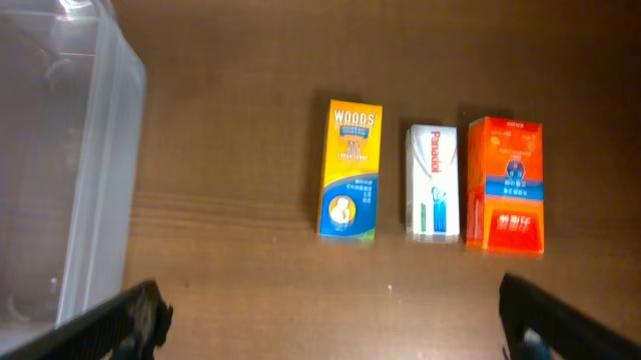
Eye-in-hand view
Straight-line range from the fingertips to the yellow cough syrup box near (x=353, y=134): 26 cm.
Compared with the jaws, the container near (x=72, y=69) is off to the left.
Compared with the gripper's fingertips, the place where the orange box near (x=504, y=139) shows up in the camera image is higher.
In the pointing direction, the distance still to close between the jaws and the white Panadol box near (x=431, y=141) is 28 cm.
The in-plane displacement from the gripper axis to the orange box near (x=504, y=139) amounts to 20 cm right and 4 cm down.
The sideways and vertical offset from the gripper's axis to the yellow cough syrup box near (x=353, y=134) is 4 cm right and 3 cm down.
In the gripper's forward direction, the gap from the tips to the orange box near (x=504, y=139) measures 27 cm.
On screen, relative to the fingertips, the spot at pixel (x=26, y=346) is lower.
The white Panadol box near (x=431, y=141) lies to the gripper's right.
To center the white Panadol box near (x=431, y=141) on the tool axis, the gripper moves 13 cm right and 4 cm down.
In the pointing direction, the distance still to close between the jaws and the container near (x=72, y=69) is 31 cm.
